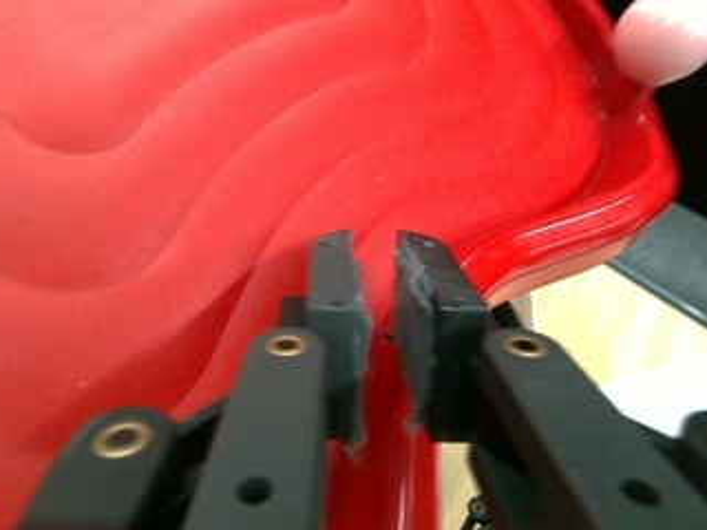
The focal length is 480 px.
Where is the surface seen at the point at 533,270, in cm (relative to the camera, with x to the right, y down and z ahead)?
(5.0, 0.2, 13.6)

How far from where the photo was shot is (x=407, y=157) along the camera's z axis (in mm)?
168

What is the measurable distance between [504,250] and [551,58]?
11.8 cm

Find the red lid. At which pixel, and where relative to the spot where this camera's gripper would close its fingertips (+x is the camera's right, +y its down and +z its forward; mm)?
(80, 166), offset (-87, -32, 30)

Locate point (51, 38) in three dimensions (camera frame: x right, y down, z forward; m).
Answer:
(-0.096, -0.072, 0.146)

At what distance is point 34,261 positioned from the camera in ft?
0.44

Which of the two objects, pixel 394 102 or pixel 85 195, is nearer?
pixel 85 195

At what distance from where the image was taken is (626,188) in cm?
14.8

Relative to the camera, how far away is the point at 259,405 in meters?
0.06

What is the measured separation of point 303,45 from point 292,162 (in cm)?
4.8

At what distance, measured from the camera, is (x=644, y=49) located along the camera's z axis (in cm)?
16.9

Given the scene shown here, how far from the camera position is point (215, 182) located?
0.500 feet

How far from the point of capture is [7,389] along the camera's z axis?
124 millimetres

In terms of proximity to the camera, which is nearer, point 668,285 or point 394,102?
point 394,102

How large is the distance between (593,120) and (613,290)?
0.41 meters

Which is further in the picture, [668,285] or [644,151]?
[668,285]

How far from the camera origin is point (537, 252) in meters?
0.13

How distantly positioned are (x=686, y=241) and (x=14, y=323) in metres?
1.67
